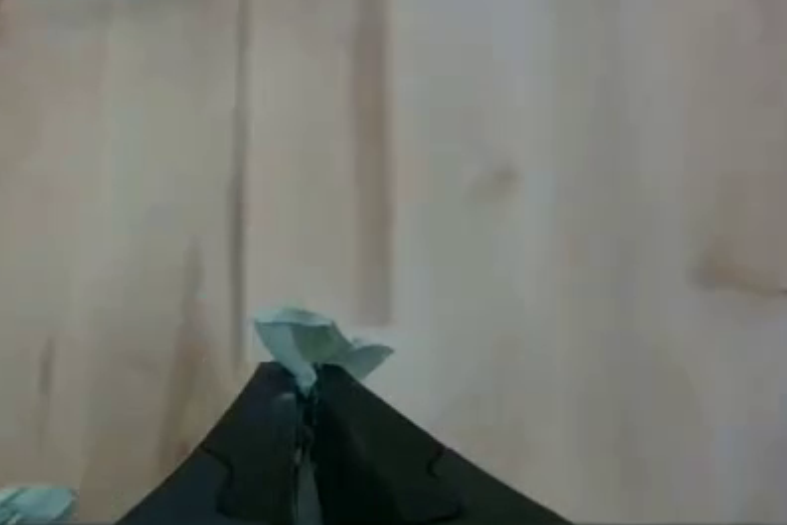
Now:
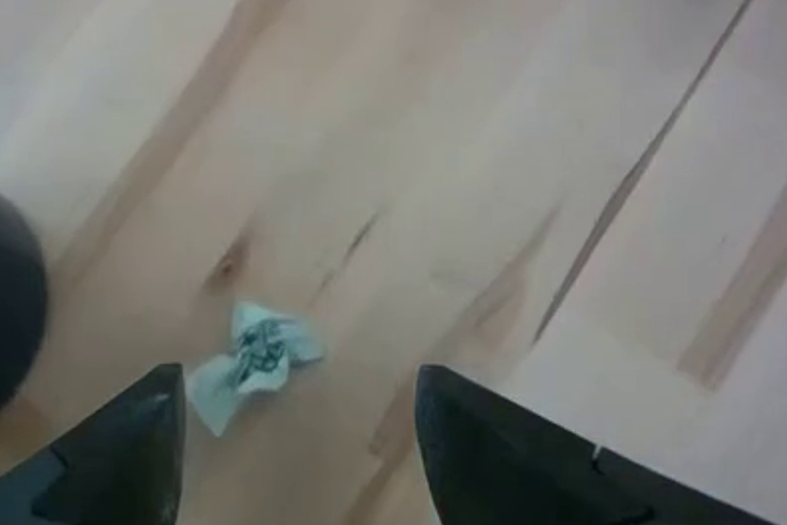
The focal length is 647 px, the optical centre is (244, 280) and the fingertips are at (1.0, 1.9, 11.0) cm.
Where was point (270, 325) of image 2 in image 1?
[7, 506]
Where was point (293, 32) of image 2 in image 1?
out of view
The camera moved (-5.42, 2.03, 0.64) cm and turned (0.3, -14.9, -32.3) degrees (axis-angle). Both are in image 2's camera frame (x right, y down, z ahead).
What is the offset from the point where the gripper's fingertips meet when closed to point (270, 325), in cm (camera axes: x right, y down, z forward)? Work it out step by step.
Match in image 1: (7, 506)
Lens distortion: small
With the camera's turn undone = (7, 506) rotated by (-0.3, 14.9, 32.3) degrees = (100, 387)
Shift in x = 100 - 270 = -170 px
Pixels from centre = 100 - 244 = -144 px
Depth = (focal length * move right - pixels from centre * move ahead) / shift = (647 * (-5.42) - (-144) * 0.64) / (-170) = (-3506.74 - (-92.16)) / (-170) = -3414.58 / (-170) = 20.1 cm
Right of the camera = (x - centre x) * depth / focal length = (270 - 244) * 20.1 / 647 = 0.8 cm
Down from the camera = (y - centre y) * depth / focal length = (325 - 280) * 20.1 / 647 = 1.4 cm
Offset = (right, down, depth) - fingertips = (0.8, 1.4, 20.1) - (1.0, 1.9, 11.0) = (-0.2, -0.5, 9.1) cm
Is that point where the fingertips would close? no
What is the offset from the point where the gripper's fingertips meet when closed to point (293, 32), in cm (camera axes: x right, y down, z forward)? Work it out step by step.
Match in image 1: out of view, so can't triangulate
Depth by eye ~ 23.1 cm
Right of the camera = (x - centre x) * depth / focal length = (293 - 244) * 23.1 / 647 = 1.7 cm
Down from the camera = (y - centre y) * depth / focal length = (32 - 280) * 23.1 / 647 = -8.9 cm
Offset = (right, down, depth) - fingertips = (1.7, -8.9, 23.1) - (1.0, 1.9, 11.0) = (0.7, -10.8, 12.1) cm
Is that point where the fingertips would close? no
